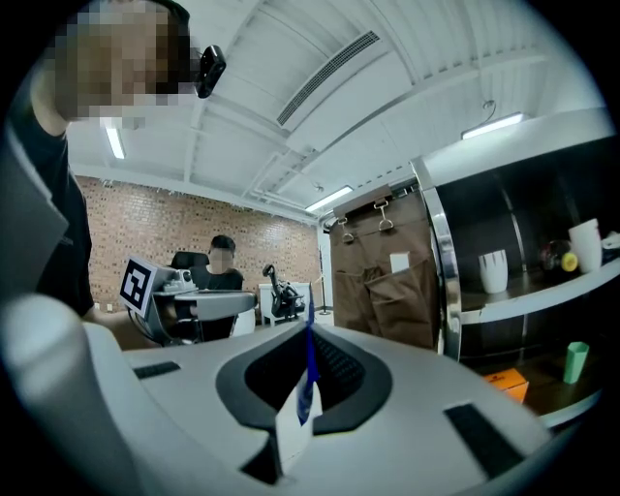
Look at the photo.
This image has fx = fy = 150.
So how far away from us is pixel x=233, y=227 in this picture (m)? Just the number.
2.77
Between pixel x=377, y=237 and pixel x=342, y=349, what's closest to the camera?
pixel x=342, y=349
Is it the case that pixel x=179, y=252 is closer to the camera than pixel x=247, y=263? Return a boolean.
True
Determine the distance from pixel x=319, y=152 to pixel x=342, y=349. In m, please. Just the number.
2.60
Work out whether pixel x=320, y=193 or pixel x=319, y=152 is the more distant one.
pixel x=320, y=193
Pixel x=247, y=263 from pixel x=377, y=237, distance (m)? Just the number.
2.87
